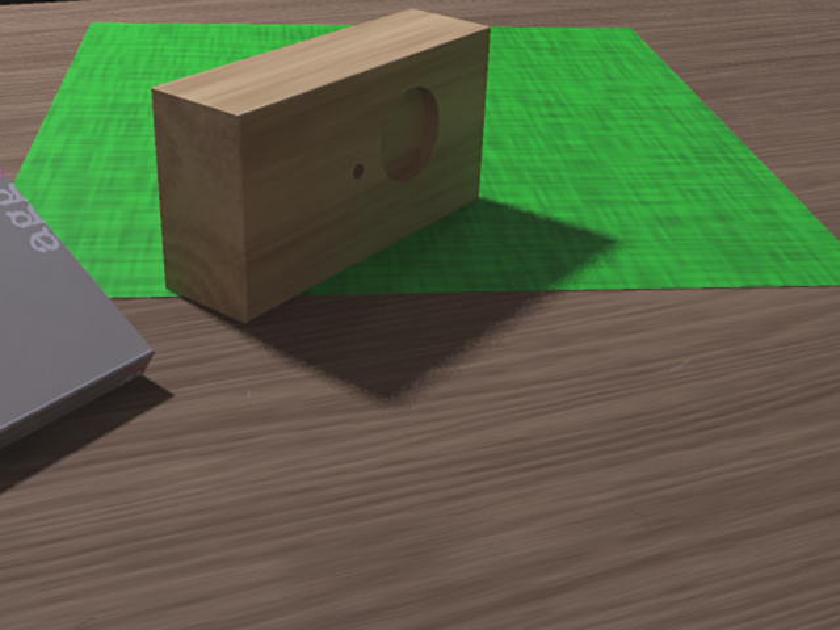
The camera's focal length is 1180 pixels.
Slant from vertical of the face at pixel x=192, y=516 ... 90 degrees
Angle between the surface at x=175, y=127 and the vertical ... 0 degrees
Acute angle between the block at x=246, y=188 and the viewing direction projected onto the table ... 35 degrees
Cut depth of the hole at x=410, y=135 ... 0.006 m
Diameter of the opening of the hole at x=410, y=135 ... 0.030 m
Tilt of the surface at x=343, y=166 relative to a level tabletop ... 90 degrees
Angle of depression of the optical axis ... 29 degrees
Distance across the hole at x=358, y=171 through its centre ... 0.005 m
